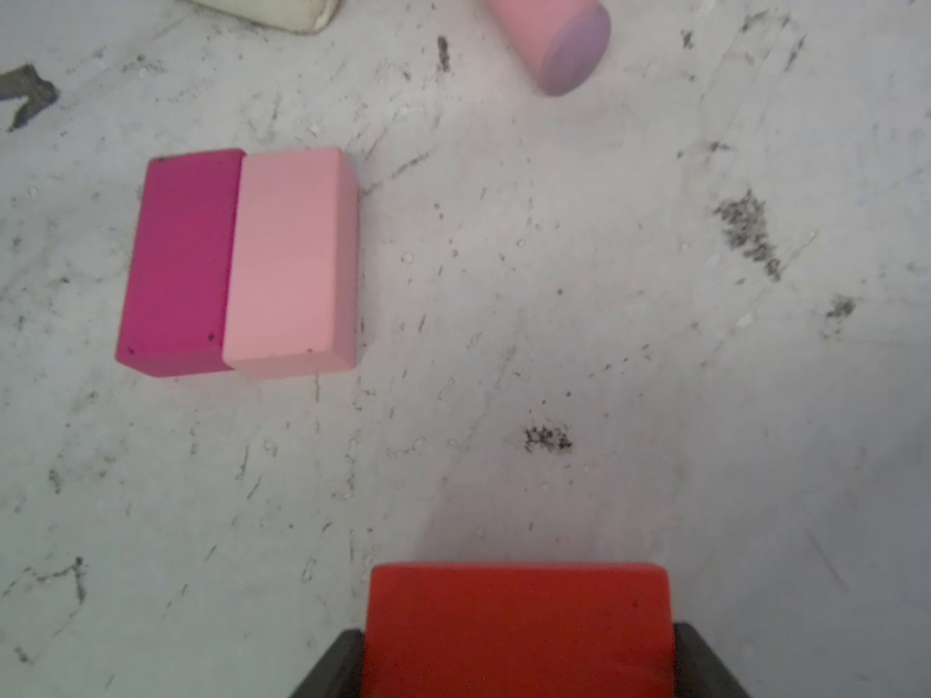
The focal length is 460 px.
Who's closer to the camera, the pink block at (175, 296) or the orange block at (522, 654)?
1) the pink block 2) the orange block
2)
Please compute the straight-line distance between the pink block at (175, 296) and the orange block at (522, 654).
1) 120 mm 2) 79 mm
1)
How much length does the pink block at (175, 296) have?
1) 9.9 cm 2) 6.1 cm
2)
